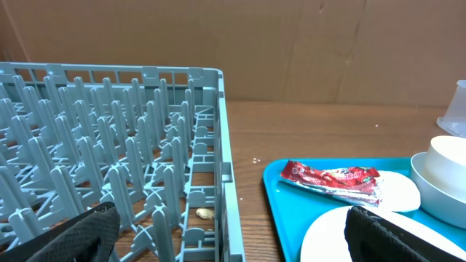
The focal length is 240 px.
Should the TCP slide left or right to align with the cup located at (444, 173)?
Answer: Right
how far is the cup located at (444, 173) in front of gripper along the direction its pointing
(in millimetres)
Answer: 160 mm
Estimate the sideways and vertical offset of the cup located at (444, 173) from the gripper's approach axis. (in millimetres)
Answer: Right: 253 mm, then down: 96 mm
